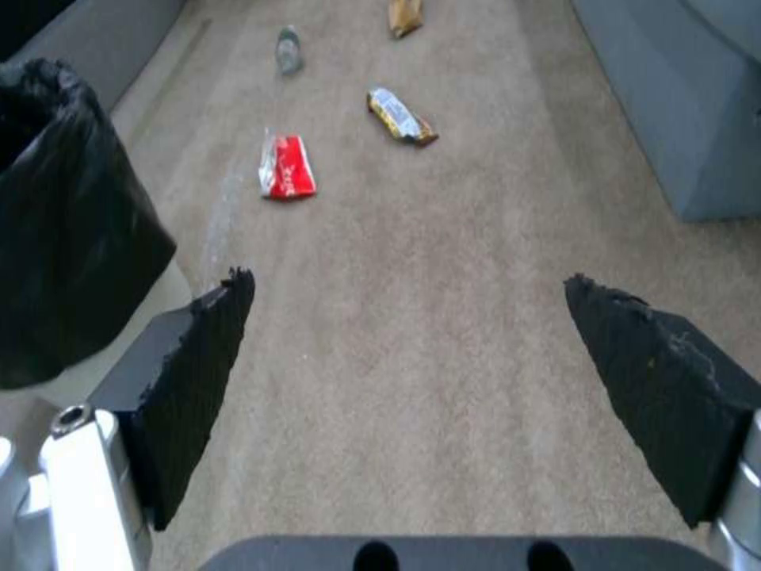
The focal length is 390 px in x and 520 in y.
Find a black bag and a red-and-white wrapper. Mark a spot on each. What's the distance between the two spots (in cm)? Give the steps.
Black bag: at (86, 247), depth: about 40.5 cm
Red-and-white wrapper: at (286, 177), depth: about 71.9 cm
Difference across the image: about 18.3 cm
Depth difference = 71.9 - 40.5 = 31.4 cm
Total distance = sqrt(difference across the image^2 + depth difference^2) = sqrt(18.3^2 + 31.4^2) = 36.3 cm
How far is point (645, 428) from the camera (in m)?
0.092
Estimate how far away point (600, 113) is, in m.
0.679
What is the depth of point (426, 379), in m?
0.477
